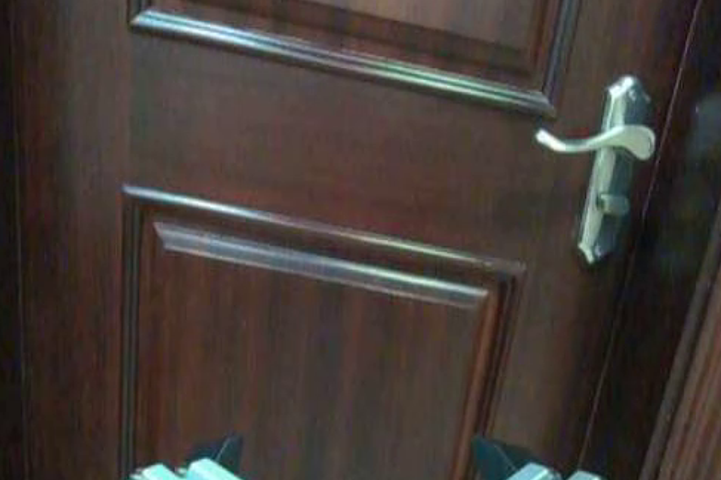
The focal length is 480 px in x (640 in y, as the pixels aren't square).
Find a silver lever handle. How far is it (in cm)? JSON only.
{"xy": [632, 137], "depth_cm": 46.8}
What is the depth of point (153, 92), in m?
0.504
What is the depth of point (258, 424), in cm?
59.4
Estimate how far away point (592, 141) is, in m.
0.470
